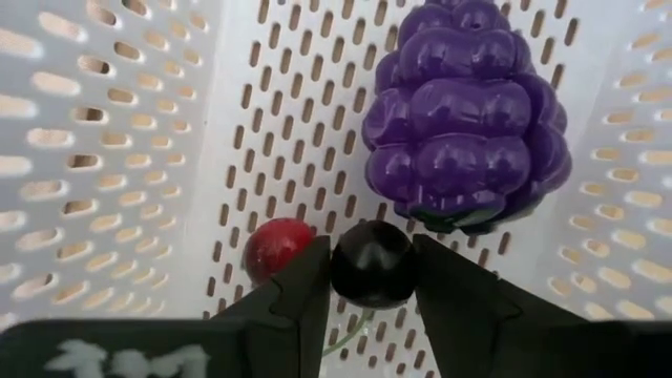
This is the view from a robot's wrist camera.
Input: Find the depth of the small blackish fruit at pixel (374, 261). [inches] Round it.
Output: It's about 4 in away.
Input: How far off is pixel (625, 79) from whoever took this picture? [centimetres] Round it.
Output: Close to 10 cm.
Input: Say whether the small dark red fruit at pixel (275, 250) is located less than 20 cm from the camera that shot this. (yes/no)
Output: yes
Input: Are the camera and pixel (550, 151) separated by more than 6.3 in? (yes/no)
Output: no
